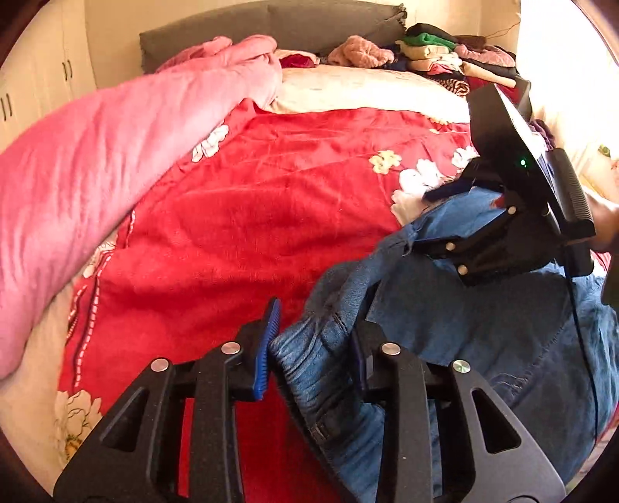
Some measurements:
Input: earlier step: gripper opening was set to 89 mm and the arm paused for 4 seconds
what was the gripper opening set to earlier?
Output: the gripper opening was set to 89 mm.
Input: Check whether the surface at (241,331) lies at a greater depth than the surface at (219,183).
Output: no
Input: Tell which is farther away: the red flowered blanket at (252,213) or the surface at (347,141).
Output: the surface at (347,141)
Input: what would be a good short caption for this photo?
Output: two grippers handling denim on a bed
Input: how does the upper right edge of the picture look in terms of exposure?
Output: very bright and washed out
Input: depth of the surface at (284,265)
Output: 18.0 centimetres
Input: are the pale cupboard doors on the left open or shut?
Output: shut
